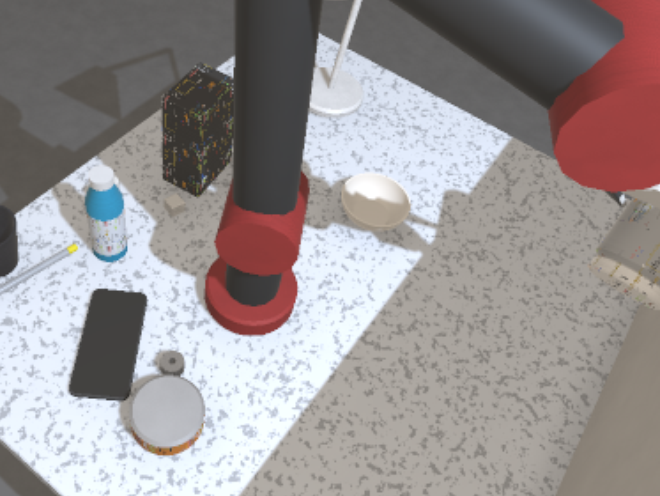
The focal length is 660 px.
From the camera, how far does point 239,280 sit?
31.18 inches

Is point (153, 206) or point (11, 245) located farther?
point (153, 206)

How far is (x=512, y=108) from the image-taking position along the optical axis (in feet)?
7.825

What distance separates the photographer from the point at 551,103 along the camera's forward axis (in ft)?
1.506

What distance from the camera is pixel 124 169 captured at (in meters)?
0.966

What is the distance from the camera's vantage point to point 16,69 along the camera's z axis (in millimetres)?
2057

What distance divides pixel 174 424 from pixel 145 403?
0.041m

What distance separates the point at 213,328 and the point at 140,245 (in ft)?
0.534

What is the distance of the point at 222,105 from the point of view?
2.869ft

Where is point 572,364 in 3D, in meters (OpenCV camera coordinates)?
(0.316, 0.152, 0.914)

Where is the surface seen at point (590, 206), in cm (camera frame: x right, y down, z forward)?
(41.0, -6.7, 110.0)

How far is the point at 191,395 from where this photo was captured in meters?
0.745

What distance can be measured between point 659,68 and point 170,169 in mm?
679

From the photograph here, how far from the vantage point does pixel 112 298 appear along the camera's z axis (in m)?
0.826

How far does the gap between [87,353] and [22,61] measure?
1674 millimetres
